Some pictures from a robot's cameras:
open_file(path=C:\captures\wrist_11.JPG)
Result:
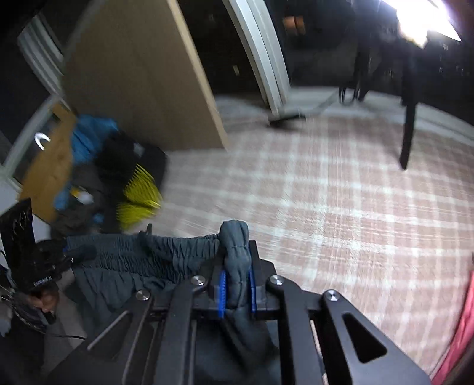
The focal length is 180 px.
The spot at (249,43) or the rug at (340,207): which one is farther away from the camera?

The spot at (249,43) is farther.

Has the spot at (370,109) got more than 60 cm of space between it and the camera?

no

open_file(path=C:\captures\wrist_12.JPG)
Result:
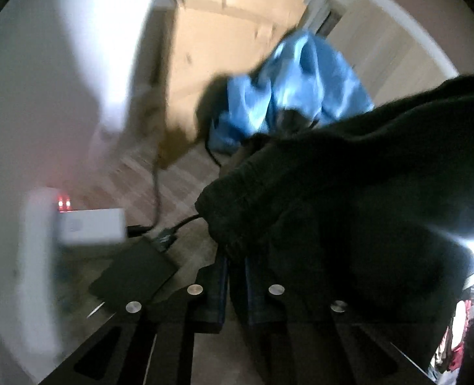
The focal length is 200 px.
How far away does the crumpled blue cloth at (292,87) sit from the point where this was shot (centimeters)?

29.6 cm, roughly.

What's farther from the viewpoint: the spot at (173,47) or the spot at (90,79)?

The spot at (173,47) is more distant.

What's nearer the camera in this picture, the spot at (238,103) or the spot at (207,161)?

Closer: the spot at (238,103)

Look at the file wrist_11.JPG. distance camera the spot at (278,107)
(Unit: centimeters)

40.8 cm, roughly.

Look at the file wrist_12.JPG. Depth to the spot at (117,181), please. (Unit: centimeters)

18.5 cm or so.

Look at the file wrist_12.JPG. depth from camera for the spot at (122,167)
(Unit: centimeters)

The depth is 19.6 cm.

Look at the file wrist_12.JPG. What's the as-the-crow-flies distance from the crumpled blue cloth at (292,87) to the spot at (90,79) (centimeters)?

Estimated: 29.5 cm.

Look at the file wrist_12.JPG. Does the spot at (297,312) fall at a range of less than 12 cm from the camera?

yes

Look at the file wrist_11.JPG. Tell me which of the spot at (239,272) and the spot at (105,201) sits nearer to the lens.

the spot at (239,272)

